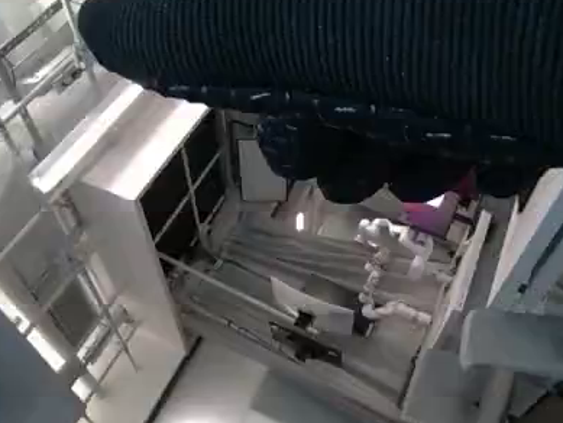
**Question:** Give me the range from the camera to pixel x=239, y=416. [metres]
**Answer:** It's about 4.277 m away.

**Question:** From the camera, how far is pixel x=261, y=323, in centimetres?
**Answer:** 442.5 cm or so.

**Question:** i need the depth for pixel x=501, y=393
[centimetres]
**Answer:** Its depth is about 266.7 cm.

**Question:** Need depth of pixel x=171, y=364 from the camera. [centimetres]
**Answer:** I'd estimate 448.0 cm.

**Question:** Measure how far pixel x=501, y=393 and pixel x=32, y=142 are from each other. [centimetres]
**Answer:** Approximately 258.7 cm.

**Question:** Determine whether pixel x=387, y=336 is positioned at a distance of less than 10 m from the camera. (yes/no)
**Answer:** yes

